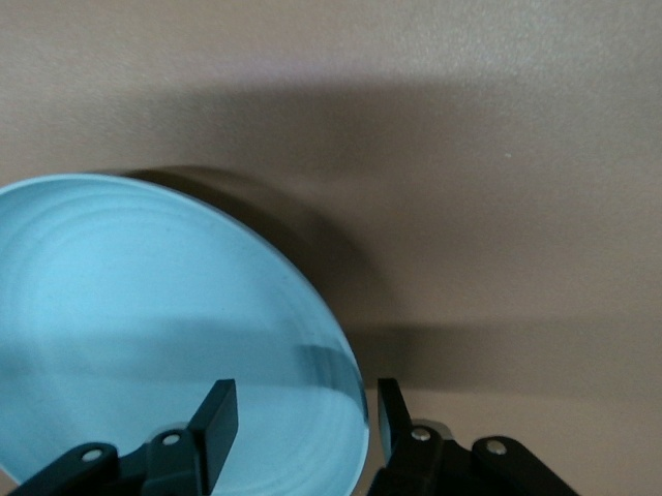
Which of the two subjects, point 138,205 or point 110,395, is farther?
point 110,395

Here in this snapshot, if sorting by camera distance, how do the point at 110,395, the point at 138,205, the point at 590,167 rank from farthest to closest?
the point at 110,395, the point at 138,205, the point at 590,167

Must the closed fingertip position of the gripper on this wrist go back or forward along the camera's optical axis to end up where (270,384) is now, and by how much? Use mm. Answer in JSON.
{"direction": "forward", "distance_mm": 25}

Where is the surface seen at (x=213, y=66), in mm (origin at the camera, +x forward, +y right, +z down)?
(143, -43, -66)

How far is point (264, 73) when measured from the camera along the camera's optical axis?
0.141 m

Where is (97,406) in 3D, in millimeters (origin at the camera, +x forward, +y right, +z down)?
(212, -126, 84)

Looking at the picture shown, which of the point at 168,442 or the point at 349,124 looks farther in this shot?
the point at 349,124

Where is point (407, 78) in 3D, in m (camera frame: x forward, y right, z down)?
(0.135, 0.025, -0.058)

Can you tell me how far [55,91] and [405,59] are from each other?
0.136m

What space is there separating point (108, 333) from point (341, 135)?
0.483 ft

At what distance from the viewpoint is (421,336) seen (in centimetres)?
17.0

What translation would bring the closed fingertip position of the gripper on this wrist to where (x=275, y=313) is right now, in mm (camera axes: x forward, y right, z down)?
(8, -14, -32)

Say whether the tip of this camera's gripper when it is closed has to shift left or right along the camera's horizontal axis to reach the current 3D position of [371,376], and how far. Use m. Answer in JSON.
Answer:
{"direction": "right", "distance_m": 0.028}

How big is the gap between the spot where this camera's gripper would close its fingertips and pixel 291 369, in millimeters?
21

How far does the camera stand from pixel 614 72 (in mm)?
125

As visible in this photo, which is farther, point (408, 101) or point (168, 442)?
point (408, 101)

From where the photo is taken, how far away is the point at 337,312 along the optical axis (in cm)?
17.2

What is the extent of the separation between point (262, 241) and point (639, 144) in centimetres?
13.2

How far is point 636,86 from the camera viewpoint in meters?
0.125

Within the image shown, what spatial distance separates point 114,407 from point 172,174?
0.441ft

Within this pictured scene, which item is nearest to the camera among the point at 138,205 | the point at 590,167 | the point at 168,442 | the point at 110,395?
the point at 168,442

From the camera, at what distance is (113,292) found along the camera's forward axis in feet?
0.602

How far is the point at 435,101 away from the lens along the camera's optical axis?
5.35 inches

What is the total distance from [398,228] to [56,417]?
0.210m

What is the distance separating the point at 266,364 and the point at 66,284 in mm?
101

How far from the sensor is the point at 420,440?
0.110 meters

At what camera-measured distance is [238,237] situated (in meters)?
0.161
